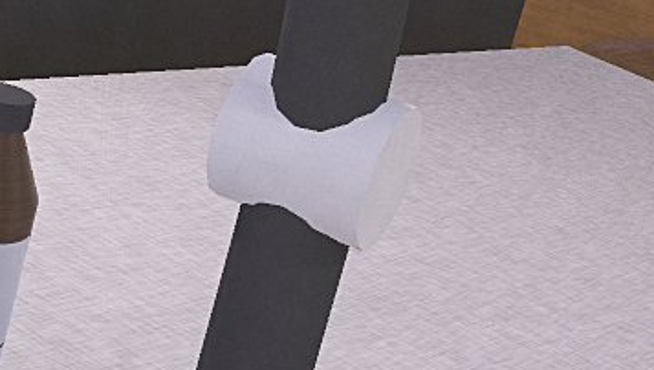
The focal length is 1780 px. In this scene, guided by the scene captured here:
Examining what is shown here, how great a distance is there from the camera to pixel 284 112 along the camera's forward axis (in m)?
0.68

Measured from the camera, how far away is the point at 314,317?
709 millimetres

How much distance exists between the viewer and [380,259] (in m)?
1.17

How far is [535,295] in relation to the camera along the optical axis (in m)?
1.18

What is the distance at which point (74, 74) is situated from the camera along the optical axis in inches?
58.60

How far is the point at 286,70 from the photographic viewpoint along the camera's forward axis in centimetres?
67.3

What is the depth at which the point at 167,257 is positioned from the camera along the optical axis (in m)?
1.07
